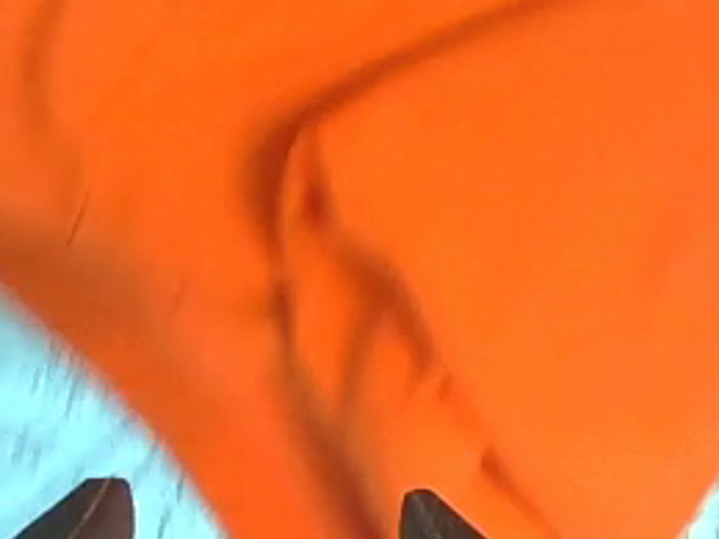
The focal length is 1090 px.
**Question:** From where this photo was taken, how far away is point [280, 327]?
(A) 0.049 meters (B) 0.099 meters (C) 0.200 meters (D) 0.402 meters
**Answer:** C

**Question:** From where this photo was taken, how far away is the shirt at [510, 120]?
(A) 0.194 meters (B) 0.089 meters
**Answer:** A

**Question:** From where this photo was taken, how far away is point [275, 98]?
(A) 0.693 meters (B) 0.190 meters (C) 0.362 meters
**Answer:** B

**Question:** From where this photo was taken, how far away is point [347, 53]?
(A) 0.060 meters (B) 0.130 meters (C) 0.192 meters (D) 0.088 meters
**Answer:** C

**Question:** From where this photo was taken, how far away is point [477, 462]?
(A) 0.134 meters (B) 0.209 meters
**Answer:** B

**Question:** From where this photo was taken, how far away is point [103, 45]?
(A) 0.174 meters (B) 0.786 meters (C) 0.370 meters
**Answer:** A

**Question:** I'd like to know the distance between the shirt at [510, 120] and point [275, 98].
(A) 0.041 meters (B) 0.135 meters (C) 0.074 meters (D) 0.246 meters
**Answer:** A

**Question:** Tell me how far it is between point [477, 462] and point [197, 338].
(A) 0.059 meters (B) 0.125 meters
**Answer:** A

